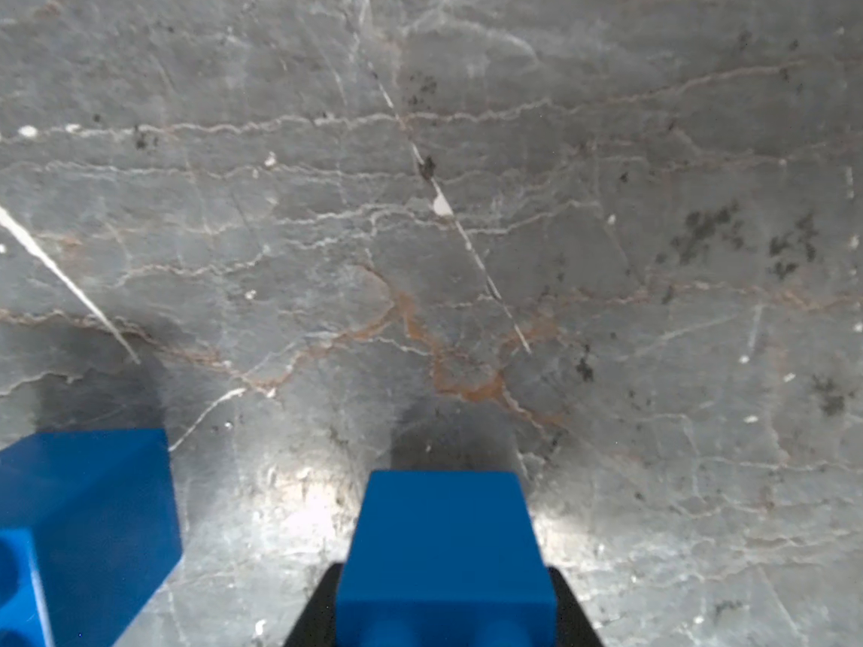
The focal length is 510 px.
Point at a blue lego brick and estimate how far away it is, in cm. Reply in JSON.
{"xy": [447, 593], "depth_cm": 7.3}
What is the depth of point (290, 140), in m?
0.10
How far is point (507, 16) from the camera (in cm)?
10.0
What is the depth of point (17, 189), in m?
0.10
